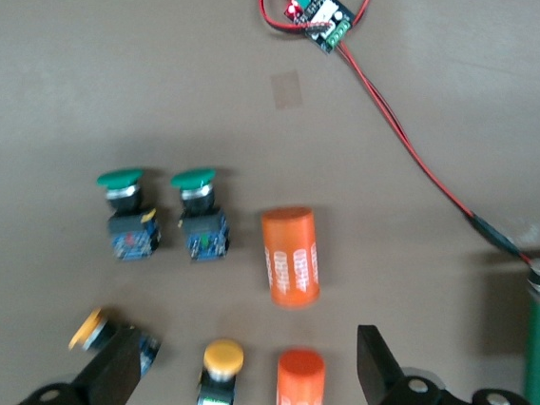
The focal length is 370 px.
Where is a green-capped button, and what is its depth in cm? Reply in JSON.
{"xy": [191, 180], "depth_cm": 30.9}
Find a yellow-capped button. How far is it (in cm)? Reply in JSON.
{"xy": [223, 357], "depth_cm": 36.2}
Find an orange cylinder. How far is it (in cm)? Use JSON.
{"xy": [288, 227], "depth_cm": 30.4}
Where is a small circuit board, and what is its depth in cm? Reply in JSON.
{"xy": [314, 6], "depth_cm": 29.1}
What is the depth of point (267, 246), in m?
0.319
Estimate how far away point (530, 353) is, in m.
0.302
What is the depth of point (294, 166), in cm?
33.3
